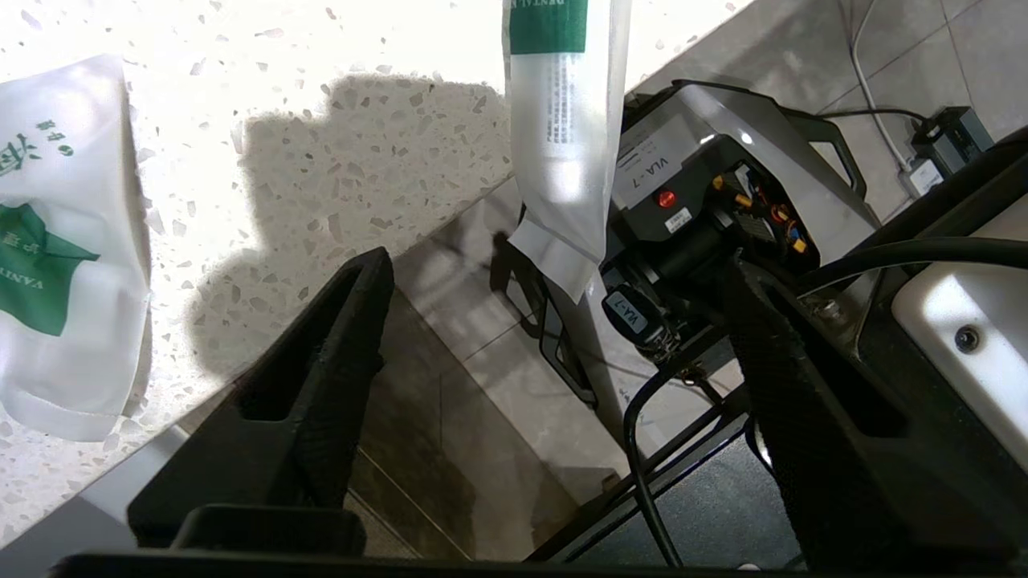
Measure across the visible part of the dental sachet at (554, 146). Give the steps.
Real span ≈ 2.7 cm
Edges: (511, 143), (616, 152)
Apparent span = √((616 − 511)² + (152 − 143)²) = 105 px
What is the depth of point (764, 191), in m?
0.898
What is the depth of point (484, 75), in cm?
13.4
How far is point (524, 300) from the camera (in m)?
1.158
